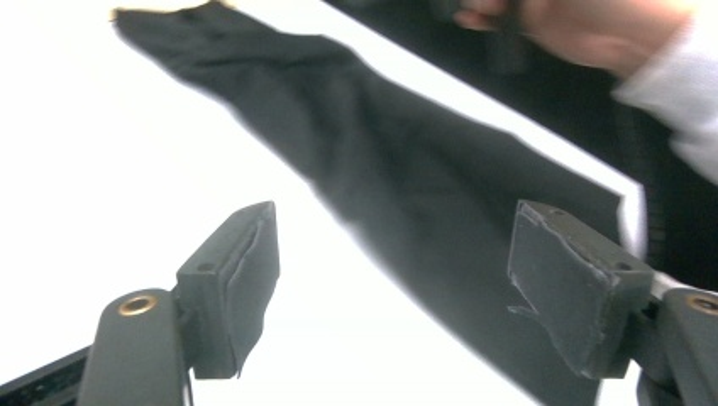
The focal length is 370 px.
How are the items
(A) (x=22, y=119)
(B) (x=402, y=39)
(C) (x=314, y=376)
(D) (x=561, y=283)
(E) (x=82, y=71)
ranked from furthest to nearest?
1. (B) (x=402, y=39)
2. (E) (x=82, y=71)
3. (A) (x=22, y=119)
4. (C) (x=314, y=376)
5. (D) (x=561, y=283)

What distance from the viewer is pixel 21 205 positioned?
0.620ft

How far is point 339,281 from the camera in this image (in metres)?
0.215

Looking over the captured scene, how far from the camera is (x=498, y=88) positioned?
17.34 inches

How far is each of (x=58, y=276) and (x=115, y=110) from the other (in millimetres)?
132

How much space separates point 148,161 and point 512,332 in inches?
9.95

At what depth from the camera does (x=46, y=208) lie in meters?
0.192

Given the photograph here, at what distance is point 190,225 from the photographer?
0.210 meters

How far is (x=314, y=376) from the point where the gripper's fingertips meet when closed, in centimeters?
10.3

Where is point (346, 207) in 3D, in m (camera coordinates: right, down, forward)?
(-0.009, 0.003, 0.257)

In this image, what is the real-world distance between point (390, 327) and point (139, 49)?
0.303 meters

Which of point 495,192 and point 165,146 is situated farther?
point 495,192

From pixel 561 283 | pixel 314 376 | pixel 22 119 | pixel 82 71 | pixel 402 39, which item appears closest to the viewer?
pixel 561 283

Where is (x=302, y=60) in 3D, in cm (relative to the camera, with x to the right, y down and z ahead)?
(-5.8, -14.6, 37.4)

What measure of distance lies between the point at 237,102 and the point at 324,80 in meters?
0.096

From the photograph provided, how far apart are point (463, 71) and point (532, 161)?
15.8 centimetres

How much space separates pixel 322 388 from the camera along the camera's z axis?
0.173 meters

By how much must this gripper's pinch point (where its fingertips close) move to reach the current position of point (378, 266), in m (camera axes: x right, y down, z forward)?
(0.002, 0.032, 0.117)

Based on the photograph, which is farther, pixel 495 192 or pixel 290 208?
pixel 495 192

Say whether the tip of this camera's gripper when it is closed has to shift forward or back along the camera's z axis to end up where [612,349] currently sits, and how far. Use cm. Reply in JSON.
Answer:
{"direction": "back", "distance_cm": 4.3}

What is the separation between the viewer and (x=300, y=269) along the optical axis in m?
0.212

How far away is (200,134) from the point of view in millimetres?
263

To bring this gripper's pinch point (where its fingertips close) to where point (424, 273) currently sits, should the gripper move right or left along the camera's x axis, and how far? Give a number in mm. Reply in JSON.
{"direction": "right", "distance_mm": 32}

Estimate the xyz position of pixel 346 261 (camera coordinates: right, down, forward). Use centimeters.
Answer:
(-0.8, 3.6, 22.6)

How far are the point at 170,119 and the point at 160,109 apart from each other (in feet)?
0.044

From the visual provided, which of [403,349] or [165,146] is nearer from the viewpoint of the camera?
[403,349]

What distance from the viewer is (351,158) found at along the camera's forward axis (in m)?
0.294
